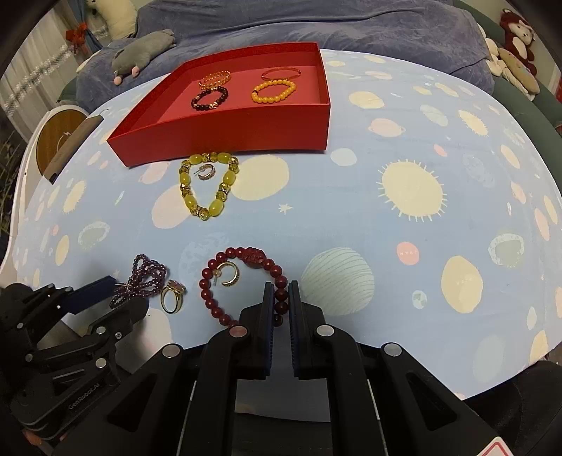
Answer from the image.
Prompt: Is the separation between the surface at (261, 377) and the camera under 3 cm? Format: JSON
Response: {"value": false}

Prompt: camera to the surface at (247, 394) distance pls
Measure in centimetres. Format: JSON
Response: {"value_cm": 10.9}

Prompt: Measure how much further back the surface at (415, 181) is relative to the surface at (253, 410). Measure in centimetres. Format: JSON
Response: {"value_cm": 6.1}

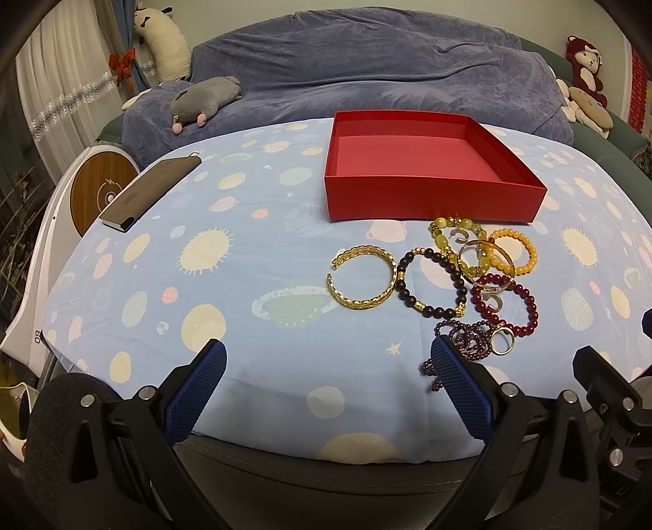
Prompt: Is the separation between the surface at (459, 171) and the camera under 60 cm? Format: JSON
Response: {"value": true}

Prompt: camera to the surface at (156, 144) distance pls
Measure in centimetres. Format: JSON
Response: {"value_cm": 88.6}

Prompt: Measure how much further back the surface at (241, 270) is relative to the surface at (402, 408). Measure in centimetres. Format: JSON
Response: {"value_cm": 9.2}

